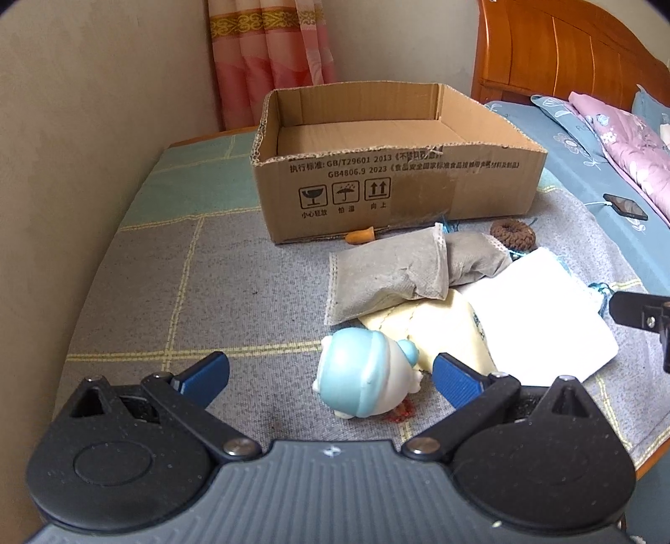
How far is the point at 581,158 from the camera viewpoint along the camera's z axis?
64.9 centimetres

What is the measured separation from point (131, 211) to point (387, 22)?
45.05 inches

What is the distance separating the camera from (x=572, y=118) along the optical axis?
72.8 centimetres

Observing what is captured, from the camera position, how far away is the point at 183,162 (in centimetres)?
37.6

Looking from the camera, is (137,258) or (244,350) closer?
(244,350)

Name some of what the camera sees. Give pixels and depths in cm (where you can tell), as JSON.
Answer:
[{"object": "open cardboard box", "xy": [393, 180], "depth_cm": 22.1}, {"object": "yellow cloth", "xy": [435, 330], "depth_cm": 16.9}, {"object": "white folded cloth", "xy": [536, 318], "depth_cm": 17.7}, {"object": "brown knitted ring", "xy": [513, 234]}]

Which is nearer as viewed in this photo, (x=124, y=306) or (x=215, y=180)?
(x=124, y=306)

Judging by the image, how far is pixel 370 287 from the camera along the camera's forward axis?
0.188 meters

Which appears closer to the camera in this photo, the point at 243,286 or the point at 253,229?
the point at 243,286

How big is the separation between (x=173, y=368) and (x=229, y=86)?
0.767m

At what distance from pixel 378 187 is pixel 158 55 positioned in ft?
1.539

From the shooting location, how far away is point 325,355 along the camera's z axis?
0.150 meters

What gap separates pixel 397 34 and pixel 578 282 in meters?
1.192

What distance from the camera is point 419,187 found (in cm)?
22.8

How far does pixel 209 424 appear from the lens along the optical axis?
6.8 centimetres

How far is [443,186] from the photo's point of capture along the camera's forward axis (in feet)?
0.754

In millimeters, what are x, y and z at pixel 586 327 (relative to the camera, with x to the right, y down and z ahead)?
(176, 32, 161)

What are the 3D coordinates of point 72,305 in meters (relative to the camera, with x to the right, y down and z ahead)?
(-0.243, 0.023, 0.217)
